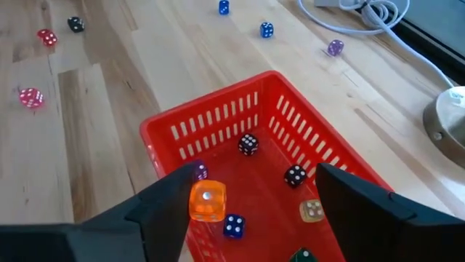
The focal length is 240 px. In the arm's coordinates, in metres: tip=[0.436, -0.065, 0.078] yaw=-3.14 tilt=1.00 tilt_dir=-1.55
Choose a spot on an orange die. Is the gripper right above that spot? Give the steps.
Orange die: pixel (207, 201)
Spot straight below the gripper: (253, 221)
Error right in the image ≈ -0.022 m
Error up in the image ≈ -0.017 m (measured parallel to the ground, though from here the point appears above the landing spot)
Image right, in the arm's axes = (cos(yaw), sin(yaw)) = (cos(-3.14), sin(-3.14)) = (-1.000, -0.002)
Image up, in the arm's axes = (-sin(yaw), cos(yaw)) = (0.002, -1.000)
Move = error right × image right + error up × image up = -0.022 × (-1.000, -0.002) + (-0.017) × (0.002, -1.000) = (0.022, 0.017) m
Target = tip + move = (0.436, -0.065) + (0.022, 0.017) = (0.458, -0.048) m
Length of the move = √(0.022² + 0.017²) = 0.028 m
Lined up (within 0.02 m)? 0.028 ≥ 0.02, so no
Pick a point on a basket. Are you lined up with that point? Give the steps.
Basket: pixel (234, 180)
Spot straight below the gripper: (253, 221)
Error right in the image ≈ -0.014 m
Error up in the image ≈ 0.032 m
Image right, in the arm's axes = (cos(yaw), sin(yaw)) = (cos(-3.14), sin(-3.14)) = (-1.000, -0.002)
Image up, in the arm's axes = (-sin(yaw), cos(yaw)) = (0.002, -1.000)
Move = error right × image right + error up × image up = -0.014 × (-1.000, -0.002) + 0.032 × (0.002, -1.000) = (0.014, -0.032) m
Target = tip + move = (0.436, -0.065) + (0.014, -0.032) = (0.450, -0.097) m
Length of the move = √(0.014² + (-0.032)²) = 0.035 m
Lined up (within 0.02 m)? 0.035 ≥ 0.02, so no
